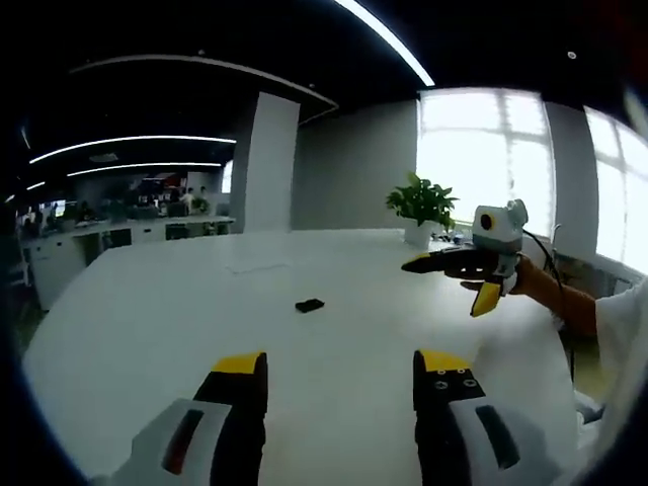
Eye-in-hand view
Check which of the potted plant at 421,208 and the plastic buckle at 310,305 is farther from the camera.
potted plant
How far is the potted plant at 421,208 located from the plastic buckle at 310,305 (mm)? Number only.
847
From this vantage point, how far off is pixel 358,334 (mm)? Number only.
241
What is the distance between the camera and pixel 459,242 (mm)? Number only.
1197
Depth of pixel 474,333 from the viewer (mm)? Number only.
233
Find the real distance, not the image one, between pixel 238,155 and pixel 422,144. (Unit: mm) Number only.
2579
